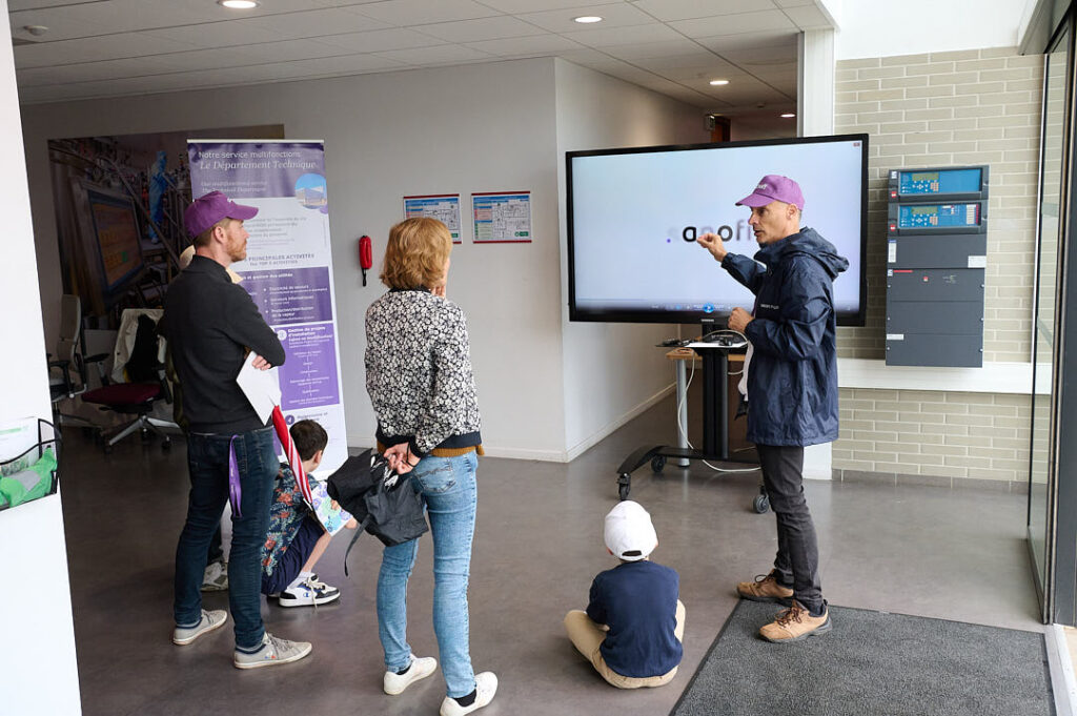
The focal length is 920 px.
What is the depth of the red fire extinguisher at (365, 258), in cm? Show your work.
Endpoints: (365, 235), (365, 286)
Physical span ≈ 34.1 cm
Span in pixels = 286 - 235 = 51 px
Distance = focal length · physical span / span in pixels = 920 · 34.1 / 51 = 615.1 cm
